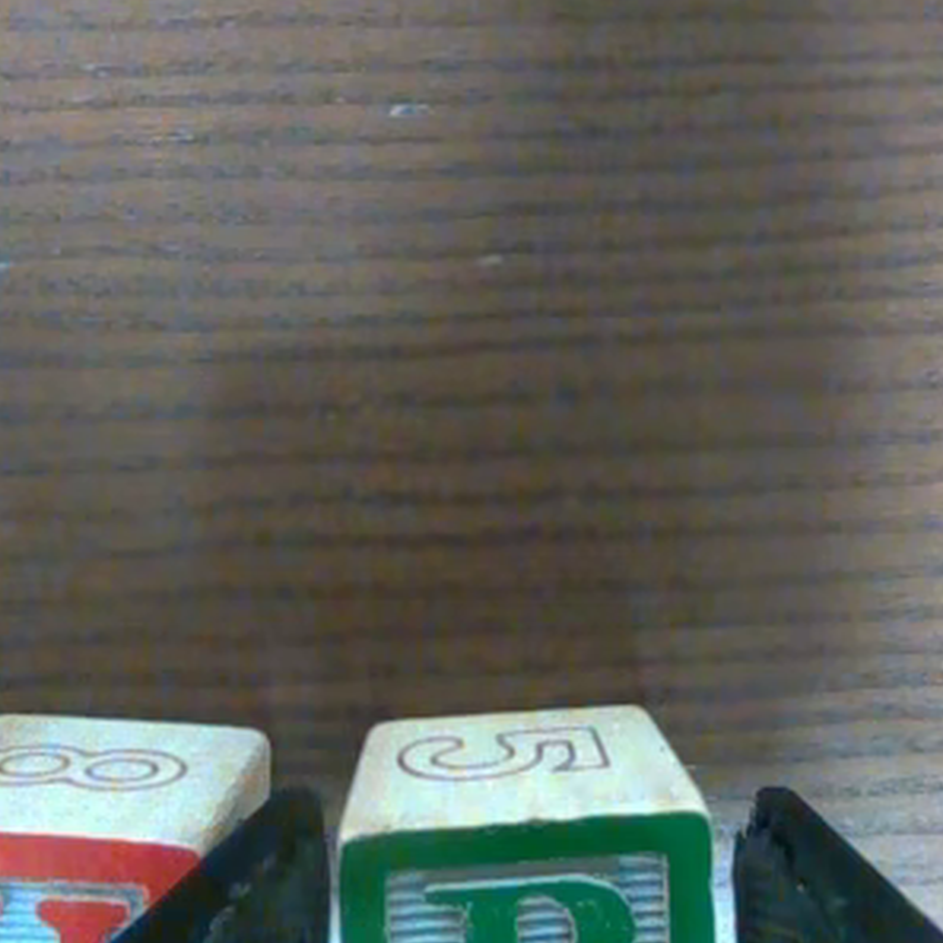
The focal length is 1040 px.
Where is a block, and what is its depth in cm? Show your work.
Location: (528, 842)
Edges: (341, 881), (709, 881)
Size in the image = 709 − 341 = 368 px
Actual size ≈ 2.9 cm
Distance = focal length × actual size / size in the image = 1040 × 2.9 / 368 = 8.2 cm
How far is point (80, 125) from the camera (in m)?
0.104
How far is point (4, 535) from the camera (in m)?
0.106
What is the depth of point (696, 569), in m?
0.111
